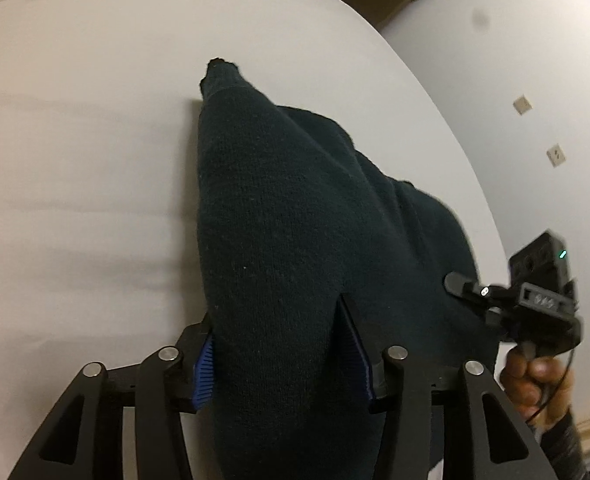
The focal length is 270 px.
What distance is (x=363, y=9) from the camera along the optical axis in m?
1.565

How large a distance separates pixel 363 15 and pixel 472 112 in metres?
1.258

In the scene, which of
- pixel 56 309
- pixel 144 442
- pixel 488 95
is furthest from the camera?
pixel 488 95

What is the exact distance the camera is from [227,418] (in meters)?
0.091

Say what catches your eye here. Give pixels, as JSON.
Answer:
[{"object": "white bed sheet", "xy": [71, 168]}, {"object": "dark green knitted garment", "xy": [290, 234]}]

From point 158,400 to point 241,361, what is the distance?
4.3 centimetres

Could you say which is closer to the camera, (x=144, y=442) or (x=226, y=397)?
(x=144, y=442)

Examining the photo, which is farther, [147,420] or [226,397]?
[226,397]

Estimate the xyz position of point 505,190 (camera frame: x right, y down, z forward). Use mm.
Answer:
(1081, -244, 1055)

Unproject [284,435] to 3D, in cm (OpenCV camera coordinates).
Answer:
(-0.3, 8.4, 9.4)

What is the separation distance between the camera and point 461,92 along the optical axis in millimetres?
1197

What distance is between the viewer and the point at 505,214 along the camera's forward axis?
1.064m

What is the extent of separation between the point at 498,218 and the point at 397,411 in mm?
1466

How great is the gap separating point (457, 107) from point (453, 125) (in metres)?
0.120

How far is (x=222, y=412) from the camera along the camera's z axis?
92mm

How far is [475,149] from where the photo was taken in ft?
3.874

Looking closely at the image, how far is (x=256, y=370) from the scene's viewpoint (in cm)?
9.6

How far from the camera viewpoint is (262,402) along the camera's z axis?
9.4cm
